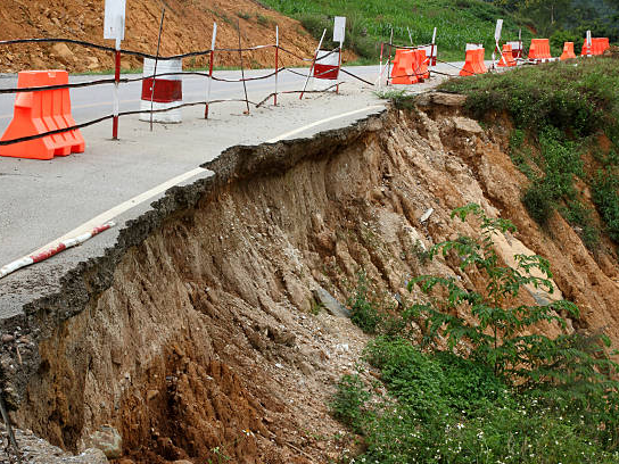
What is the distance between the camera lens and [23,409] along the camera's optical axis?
3869 mm

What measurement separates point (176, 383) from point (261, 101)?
10.4m

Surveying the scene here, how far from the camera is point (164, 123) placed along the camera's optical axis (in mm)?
12034

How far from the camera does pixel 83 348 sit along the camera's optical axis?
4.71 metres

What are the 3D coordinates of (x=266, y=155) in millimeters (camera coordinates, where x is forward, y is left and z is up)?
(9521, 523, 941)

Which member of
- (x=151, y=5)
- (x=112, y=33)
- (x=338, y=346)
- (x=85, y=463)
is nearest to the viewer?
(x=85, y=463)

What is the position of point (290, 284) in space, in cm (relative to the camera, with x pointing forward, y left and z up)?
(873, 21, -59)

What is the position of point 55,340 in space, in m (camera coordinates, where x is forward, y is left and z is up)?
(4.42, 1.45, -0.62)

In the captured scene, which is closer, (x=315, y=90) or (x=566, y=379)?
(x=566, y=379)

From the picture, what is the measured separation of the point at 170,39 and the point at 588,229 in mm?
16439

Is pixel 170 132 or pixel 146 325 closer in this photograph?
pixel 146 325

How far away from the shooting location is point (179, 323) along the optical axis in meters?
6.09

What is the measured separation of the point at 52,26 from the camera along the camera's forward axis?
24313 millimetres

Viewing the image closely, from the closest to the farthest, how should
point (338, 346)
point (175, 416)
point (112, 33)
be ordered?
point (175, 416), point (338, 346), point (112, 33)

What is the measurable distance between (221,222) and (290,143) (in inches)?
95.0

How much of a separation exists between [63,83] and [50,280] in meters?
4.97

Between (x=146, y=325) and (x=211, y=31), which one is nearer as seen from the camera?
(x=146, y=325)

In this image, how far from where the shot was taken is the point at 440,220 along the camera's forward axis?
13.6 metres

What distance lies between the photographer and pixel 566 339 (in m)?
9.37

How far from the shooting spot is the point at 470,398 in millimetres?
8026

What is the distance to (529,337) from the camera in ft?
28.6

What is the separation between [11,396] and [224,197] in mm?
4872

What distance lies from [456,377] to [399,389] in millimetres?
860
